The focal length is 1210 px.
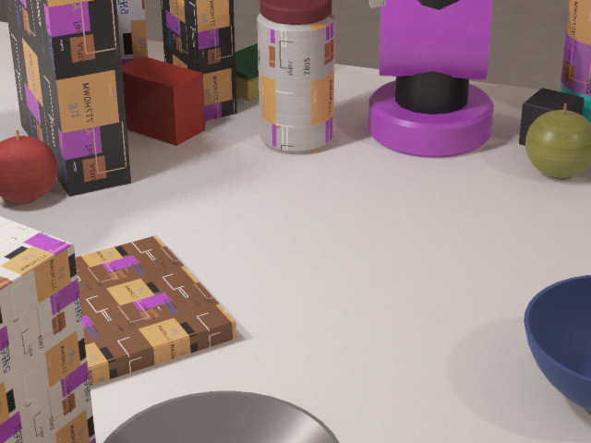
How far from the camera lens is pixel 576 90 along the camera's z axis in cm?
118.3

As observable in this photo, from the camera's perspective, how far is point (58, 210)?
1066 mm

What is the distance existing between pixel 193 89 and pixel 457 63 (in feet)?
0.83

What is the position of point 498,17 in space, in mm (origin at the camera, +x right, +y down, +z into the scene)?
(665, -671, 3981)

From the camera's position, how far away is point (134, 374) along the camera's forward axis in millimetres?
859

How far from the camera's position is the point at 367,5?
4.08 m

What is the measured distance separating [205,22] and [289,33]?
117 mm

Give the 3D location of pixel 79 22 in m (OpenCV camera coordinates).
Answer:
(-0.181, -0.167, 1.018)

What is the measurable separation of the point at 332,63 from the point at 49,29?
270 mm

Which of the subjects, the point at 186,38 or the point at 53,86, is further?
the point at 186,38

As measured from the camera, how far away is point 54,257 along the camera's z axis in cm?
68.3

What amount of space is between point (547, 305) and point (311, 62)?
0.36 meters

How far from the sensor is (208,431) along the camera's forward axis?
2.591 ft

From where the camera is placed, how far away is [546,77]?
3543 mm

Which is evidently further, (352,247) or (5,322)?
(352,247)

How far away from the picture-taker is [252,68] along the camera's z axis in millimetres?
1267

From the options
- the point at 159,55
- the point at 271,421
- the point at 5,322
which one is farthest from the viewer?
the point at 159,55
